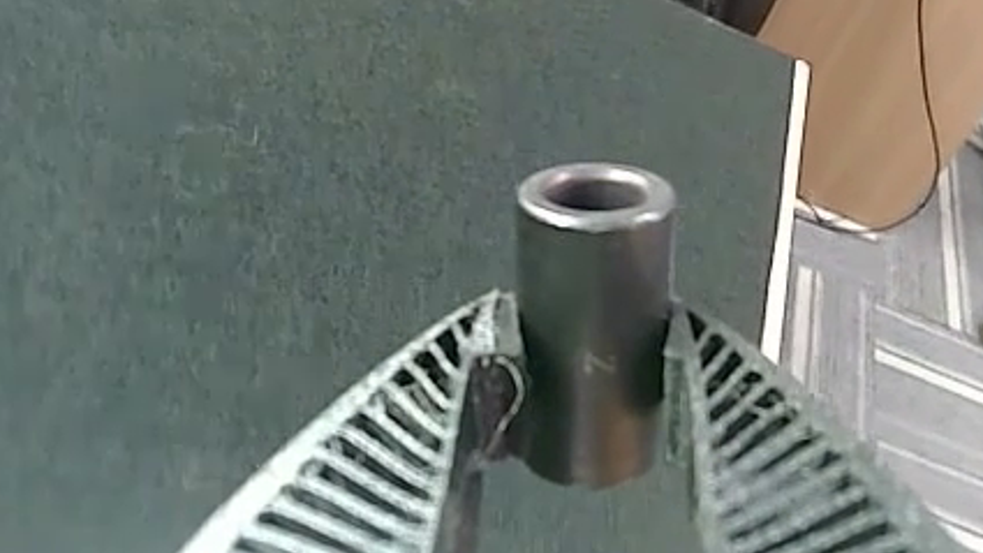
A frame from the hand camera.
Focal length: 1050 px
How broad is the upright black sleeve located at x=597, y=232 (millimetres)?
About 18 mm across.
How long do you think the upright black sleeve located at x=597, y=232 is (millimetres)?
I'd put the upright black sleeve located at x=597, y=232 at 40 mm.
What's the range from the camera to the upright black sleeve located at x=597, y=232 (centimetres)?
Roughly 11.9 cm.
